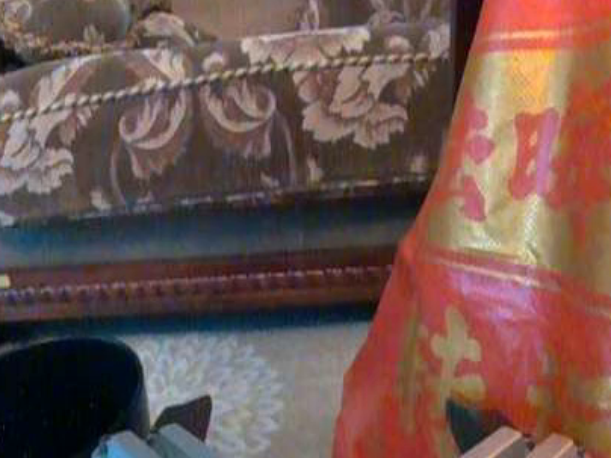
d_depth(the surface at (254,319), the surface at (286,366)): 15.3 centimetres
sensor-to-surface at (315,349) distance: 104.7 centimetres
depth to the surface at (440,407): 22.1 centimetres
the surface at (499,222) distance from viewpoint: 19.8 centimetres
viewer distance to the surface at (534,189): 18.9 centimetres
